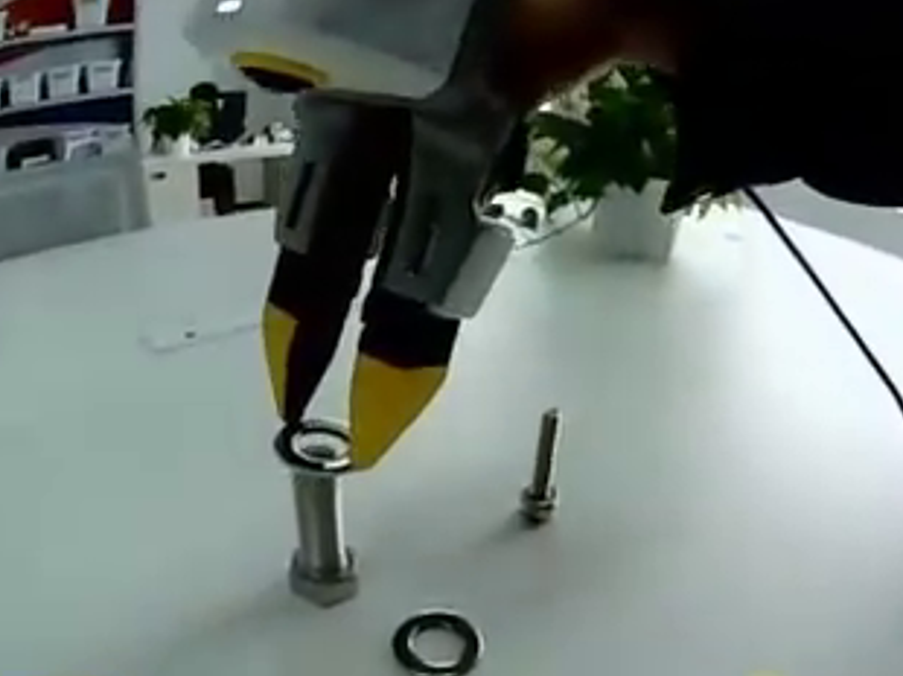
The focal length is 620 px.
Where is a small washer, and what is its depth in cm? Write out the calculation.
Location: (438, 619)
Opposite edges: (391, 645), (482, 645)
Span in the image = 482 − 391 = 91 px
Physical span ≈ 3.6 cm
Depth = focal length × physical span ÷ span in the image = 620 × 3.6 ÷ 91 = 24.5 cm
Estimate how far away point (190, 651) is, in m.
0.228
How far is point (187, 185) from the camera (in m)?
2.509
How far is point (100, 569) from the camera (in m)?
0.264
